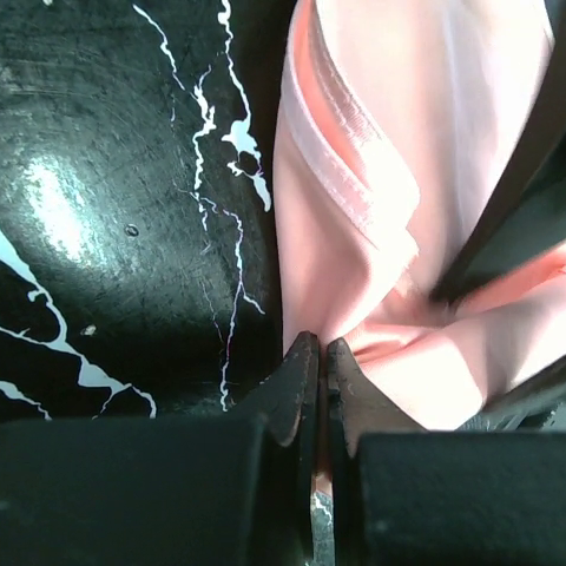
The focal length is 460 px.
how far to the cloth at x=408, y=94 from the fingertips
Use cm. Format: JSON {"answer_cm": 9.7}
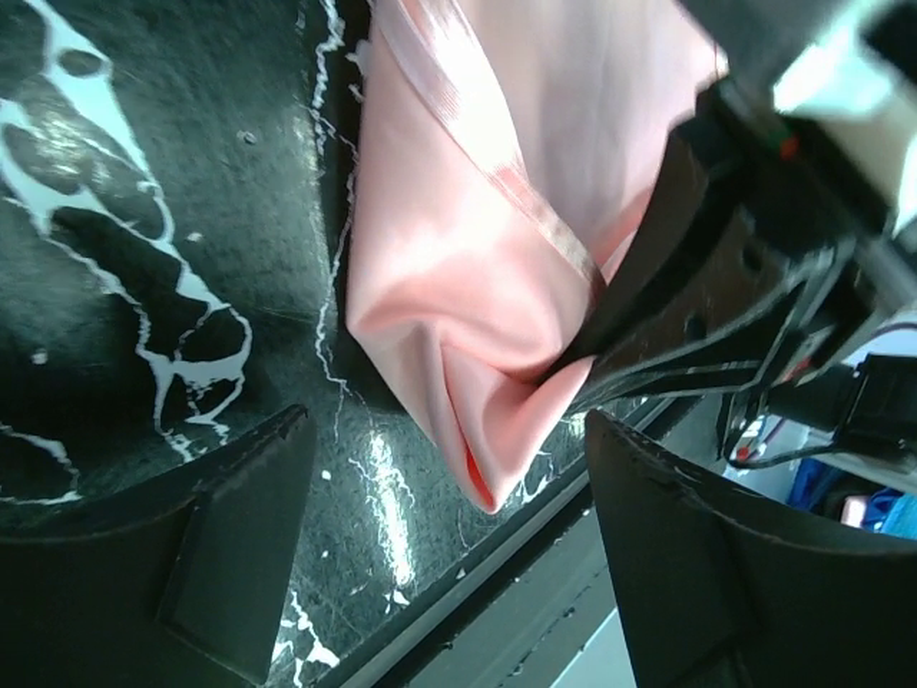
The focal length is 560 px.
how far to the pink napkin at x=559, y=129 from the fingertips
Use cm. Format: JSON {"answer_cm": 12.1}
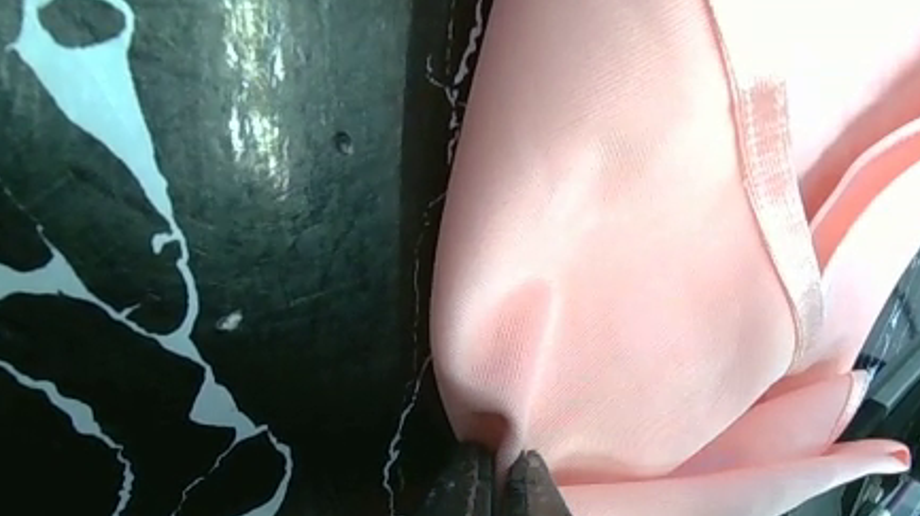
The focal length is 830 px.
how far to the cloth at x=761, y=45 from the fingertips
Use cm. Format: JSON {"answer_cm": 9.0}
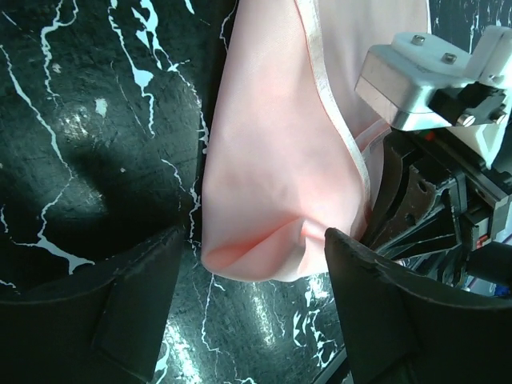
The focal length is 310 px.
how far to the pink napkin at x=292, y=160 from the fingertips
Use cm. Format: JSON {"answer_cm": 5.0}
